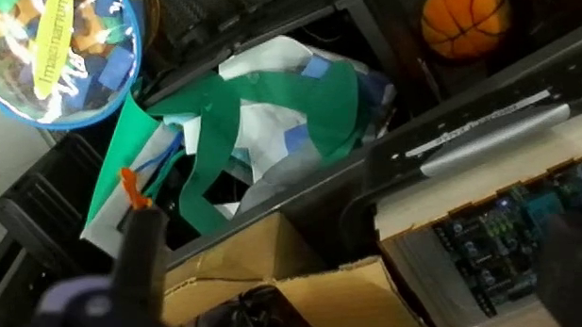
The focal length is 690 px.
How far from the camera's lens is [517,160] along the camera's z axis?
51.8 cm

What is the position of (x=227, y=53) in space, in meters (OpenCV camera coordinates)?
(-0.089, -0.154, 0.962)

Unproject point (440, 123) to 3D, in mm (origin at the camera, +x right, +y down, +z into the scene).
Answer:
(129, -35, 616)

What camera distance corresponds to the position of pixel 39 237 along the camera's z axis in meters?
1.123

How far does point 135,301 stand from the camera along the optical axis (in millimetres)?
118

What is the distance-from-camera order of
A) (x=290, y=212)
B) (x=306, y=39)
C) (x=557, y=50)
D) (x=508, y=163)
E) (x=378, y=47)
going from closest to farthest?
(x=508, y=163), (x=557, y=50), (x=290, y=212), (x=378, y=47), (x=306, y=39)

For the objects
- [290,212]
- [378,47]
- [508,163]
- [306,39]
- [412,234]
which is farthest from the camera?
[306,39]

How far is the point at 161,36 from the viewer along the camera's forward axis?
4.653 feet

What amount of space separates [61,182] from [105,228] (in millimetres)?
263

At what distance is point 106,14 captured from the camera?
1.193 metres

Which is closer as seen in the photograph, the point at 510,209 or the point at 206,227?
the point at 510,209

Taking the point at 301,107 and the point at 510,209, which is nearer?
the point at 510,209

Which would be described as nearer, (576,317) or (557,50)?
(576,317)

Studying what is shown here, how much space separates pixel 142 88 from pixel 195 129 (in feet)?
0.437

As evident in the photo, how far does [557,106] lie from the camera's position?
0.517 meters

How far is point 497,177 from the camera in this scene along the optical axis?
518mm

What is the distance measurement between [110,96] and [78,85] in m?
0.075

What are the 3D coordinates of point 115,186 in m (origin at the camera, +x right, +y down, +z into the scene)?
(-0.250, 0.032, 0.968)

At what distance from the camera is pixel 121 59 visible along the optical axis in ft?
3.963

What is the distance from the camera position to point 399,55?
961 millimetres

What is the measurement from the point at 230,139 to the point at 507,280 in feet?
1.577

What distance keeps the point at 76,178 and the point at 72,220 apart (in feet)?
0.304

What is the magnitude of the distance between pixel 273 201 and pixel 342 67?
0.898ft
